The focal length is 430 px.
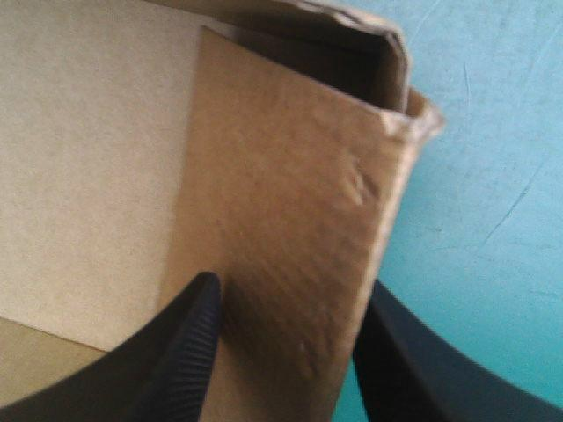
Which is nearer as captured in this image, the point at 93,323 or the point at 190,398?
the point at 190,398

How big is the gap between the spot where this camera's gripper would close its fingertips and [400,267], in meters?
0.094

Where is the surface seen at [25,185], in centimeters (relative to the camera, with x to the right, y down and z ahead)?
(-12.5, -0.2, 21.4)

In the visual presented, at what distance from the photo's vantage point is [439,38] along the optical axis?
174 millimetres

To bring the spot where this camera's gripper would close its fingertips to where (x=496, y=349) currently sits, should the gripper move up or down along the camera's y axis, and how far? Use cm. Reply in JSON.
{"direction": "down", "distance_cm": 4.1}

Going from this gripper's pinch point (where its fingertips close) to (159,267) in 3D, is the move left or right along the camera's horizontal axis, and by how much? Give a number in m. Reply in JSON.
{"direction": "left", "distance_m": 0.061}

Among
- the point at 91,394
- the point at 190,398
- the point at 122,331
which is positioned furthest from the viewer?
the point at 122,331

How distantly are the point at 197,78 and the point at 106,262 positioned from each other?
0.104m

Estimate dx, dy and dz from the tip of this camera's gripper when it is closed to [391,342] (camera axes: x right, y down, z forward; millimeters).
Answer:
(20, -2, -37)

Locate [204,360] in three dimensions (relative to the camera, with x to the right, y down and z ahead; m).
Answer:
(-0.018, 0.040, 0.104)

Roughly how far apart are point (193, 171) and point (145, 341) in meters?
0.108

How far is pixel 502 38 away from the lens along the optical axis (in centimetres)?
17.1

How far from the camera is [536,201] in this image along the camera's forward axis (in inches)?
7.21

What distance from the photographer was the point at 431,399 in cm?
6.6

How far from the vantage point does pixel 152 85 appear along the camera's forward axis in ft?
0.635

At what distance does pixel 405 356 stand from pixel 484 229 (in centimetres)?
12.9

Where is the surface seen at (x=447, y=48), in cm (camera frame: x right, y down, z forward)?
(6.7, -5.7, 17.5)

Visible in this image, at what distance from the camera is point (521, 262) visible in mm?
190

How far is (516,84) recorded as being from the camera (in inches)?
6.84

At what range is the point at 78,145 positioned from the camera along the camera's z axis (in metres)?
0.205

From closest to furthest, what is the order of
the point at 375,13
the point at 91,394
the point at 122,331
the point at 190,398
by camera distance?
the point at 91,394
the point at 190,398
the point at 375,13
the point at 122,331

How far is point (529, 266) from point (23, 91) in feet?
0.788

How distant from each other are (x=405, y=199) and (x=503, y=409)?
0.134 meters

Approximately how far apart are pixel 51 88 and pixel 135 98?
0.041m

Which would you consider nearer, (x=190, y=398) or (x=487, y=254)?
(x=190, y=398)

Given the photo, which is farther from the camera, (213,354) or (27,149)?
(27,149)

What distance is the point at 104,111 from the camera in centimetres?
20.0
